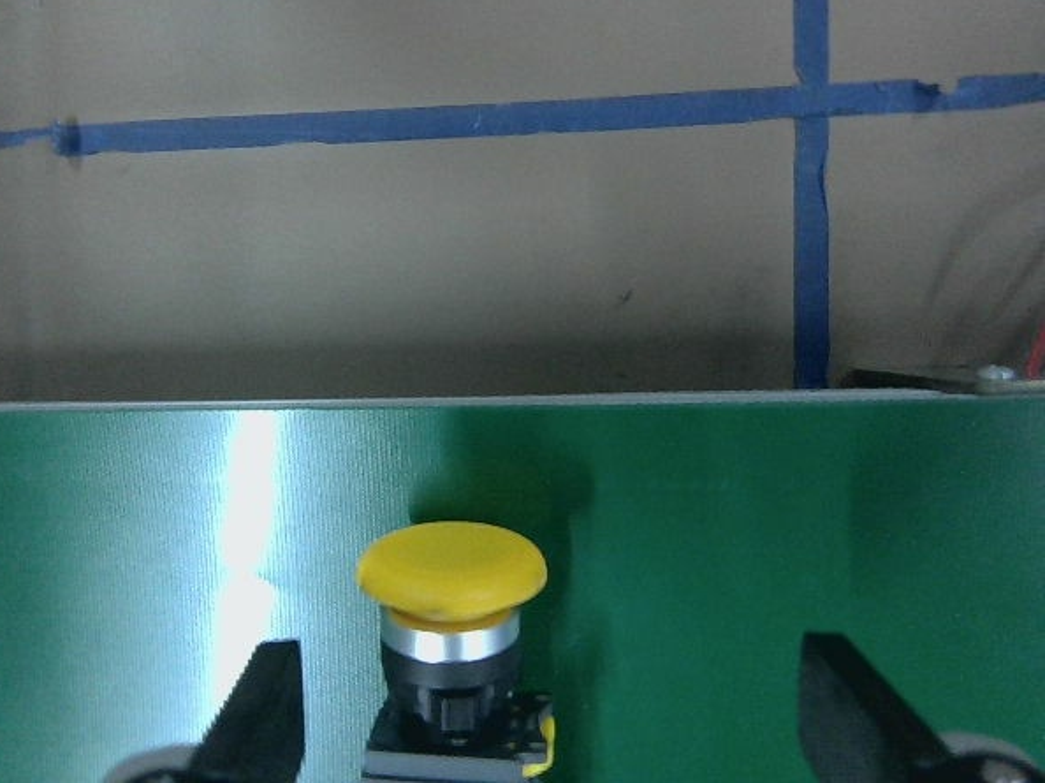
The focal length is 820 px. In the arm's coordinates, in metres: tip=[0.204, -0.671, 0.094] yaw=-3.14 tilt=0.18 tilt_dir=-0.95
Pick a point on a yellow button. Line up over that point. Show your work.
Yellow button: at (437, 570)
Spot straight below the gripper: (550, 614)
Error right in the picture ≈ -0.022 m
Error up in the picture ≈ 0.016 m
Picture right, in the arm's axes = (cos(yaw), sin(yaw)) = (cos(-3.14), sin(-3.14)) = (-1.000, -0.002)
Picture up, in the arm's axes = (-sin(yaw), cos(yaw)) = (0.002, -1.000)
Move = error right · picture right + error up · picture up = -0.022 · (-1.000, -0.002) + 0.016 · (0.002, -1.000) = (0.022, -0.016) m
Target = tip + move = (0.204, -0.671) + (0.022, -0.016) = (0.226, -0.687) m
Distance to move = √(0.022² + (-0.016)²) = 0.027 m
Lined up already (within 0.02 m)? 0.027 ≥ 0.02, so no
